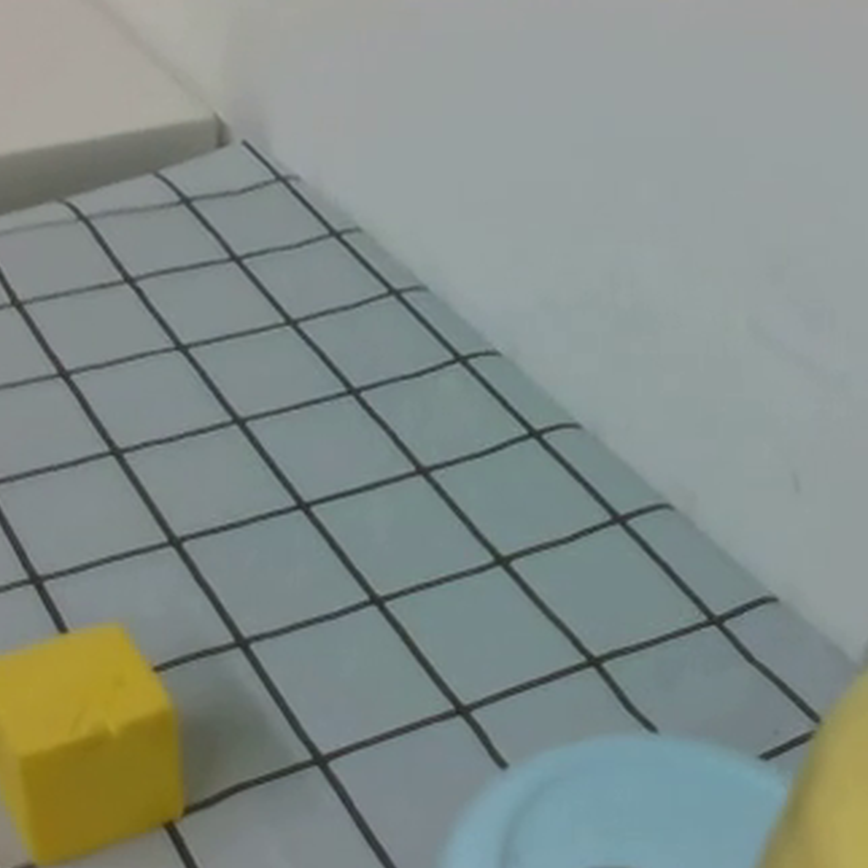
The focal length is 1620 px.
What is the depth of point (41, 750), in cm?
35.9
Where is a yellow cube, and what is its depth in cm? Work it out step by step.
Location: (82, 734)
Opposite edges: (49, 641), (116, 840)
Span in the image = sqrt((116 - 49)^2 + (840 - 641)^2) = 210 px
Real span: about 4.9 cm
Distance = focal length * real span / span in the image = 1620 * 4.9 / 210 = 37.8 cm
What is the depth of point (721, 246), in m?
0.450
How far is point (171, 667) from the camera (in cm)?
43.6
